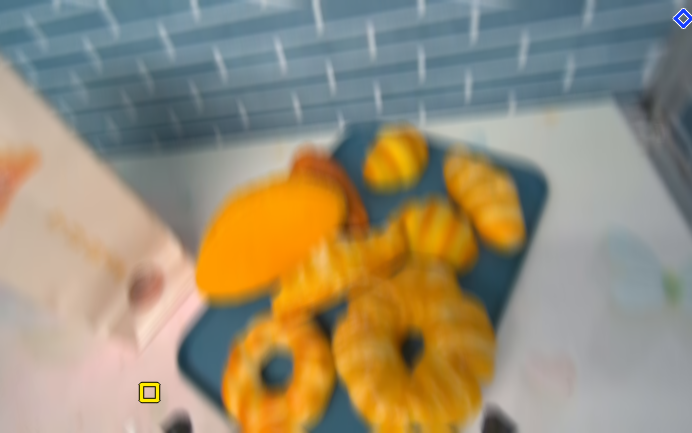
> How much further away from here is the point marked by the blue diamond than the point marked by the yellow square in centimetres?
~7.9 cm
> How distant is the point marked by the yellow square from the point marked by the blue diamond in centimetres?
~70.9 cm
